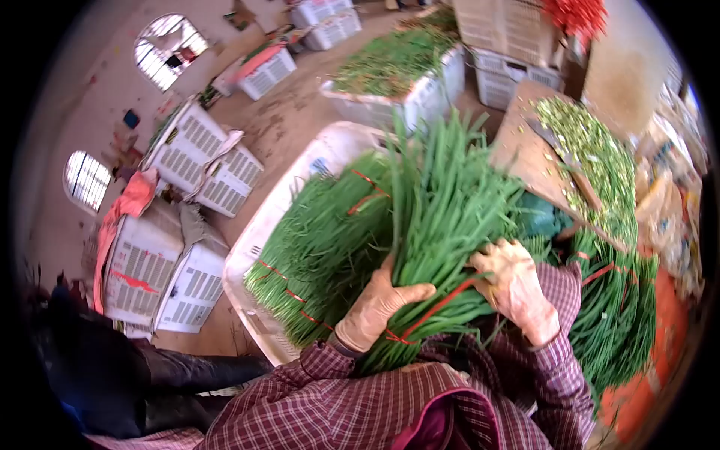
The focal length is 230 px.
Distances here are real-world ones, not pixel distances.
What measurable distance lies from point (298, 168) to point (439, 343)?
0.656 m

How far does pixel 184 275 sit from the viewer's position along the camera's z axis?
81.3cm

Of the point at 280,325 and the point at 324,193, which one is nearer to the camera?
the point at 280,325

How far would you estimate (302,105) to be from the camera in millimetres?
1629

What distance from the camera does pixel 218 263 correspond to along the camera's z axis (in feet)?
3.299

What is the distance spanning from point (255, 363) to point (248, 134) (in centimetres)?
185.1

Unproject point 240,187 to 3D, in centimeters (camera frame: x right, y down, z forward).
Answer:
(-75.7, -23.3, 123.4)

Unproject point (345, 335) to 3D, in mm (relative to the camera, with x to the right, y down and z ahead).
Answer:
(-29, 154, 301)

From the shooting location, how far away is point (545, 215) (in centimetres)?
46.8

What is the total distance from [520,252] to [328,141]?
694 mm

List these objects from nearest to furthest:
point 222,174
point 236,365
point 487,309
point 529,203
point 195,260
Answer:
point 487,309 → point 529,203 → point 236,365 → point 195,260 → point 222,174

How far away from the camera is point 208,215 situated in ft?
4.127

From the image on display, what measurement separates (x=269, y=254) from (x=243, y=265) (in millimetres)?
110

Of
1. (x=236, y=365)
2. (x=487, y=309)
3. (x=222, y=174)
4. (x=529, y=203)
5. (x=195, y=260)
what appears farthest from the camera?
(x=222, y=174)

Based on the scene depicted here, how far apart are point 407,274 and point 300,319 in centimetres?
43.1

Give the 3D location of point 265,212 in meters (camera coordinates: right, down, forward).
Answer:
(-0.325, -0.045, 0.696)

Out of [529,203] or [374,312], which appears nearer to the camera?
[374,312]

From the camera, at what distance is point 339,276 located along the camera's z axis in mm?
567

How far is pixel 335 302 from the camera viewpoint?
1.860 feet

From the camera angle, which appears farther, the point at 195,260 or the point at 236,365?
the point at 195,260

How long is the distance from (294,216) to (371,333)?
0.539 meters

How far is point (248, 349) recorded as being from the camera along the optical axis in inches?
34.67

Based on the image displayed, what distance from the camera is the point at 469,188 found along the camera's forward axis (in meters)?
0.270
